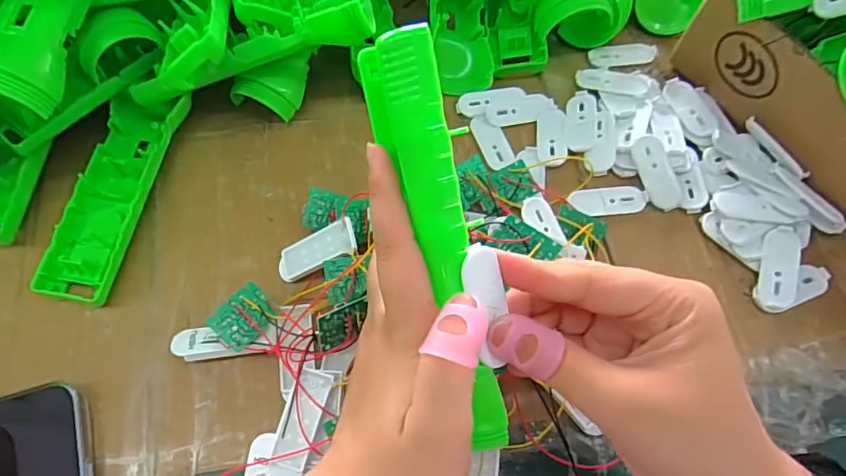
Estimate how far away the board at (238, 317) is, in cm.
28.7
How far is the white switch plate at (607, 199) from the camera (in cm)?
33.2
